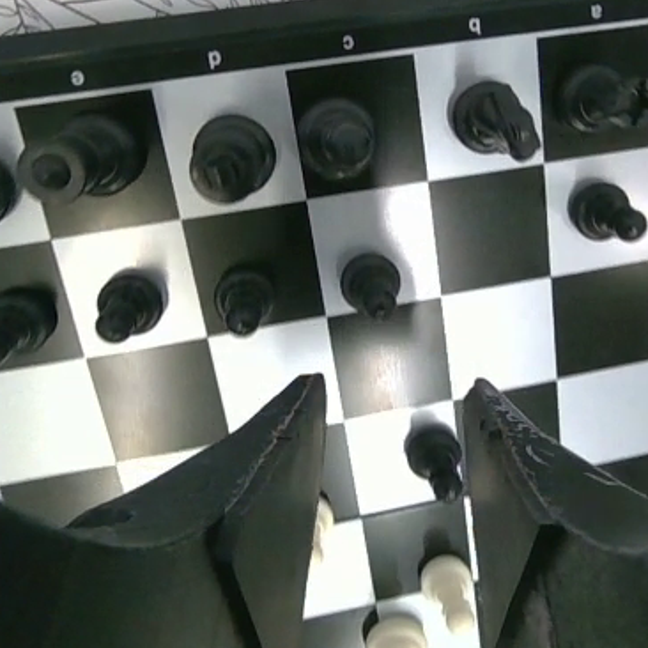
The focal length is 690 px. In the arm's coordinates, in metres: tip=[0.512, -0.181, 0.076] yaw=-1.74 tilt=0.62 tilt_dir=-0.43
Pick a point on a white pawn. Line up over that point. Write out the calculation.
White pawn: at (447, 579)
Going straight down, the gripper lands at: (366, 333)
Gap right in the image: about 0.025 m
Gap up in the image: about -0.080 m
Image right, in the arm's axes = (cos(yaw), sin(yaw)) = (cos(-1.74), sin(-1.74)) = (-0.168, -0.986)
Image up, in the arm's axes = (-sin(yaw), cos(yaw)) = (0.986, -0.168)
Move = gap right * image right + gap up * image up = 0.025 * (-0.168, -0.986) + (-0.080) * (0.986, -0.168) = (-0.083, -0.011) m
New position = tip + move = (0.512, -0.181) + (-0.083, -0.011) = (0.429, -0.192) m
Distance to move = sqrt((-0.083)^2 + (-0.011)^2) = 0.084 m
Lined up to begin with (within 0.02 m)? 0.084 >= 0.02, so no
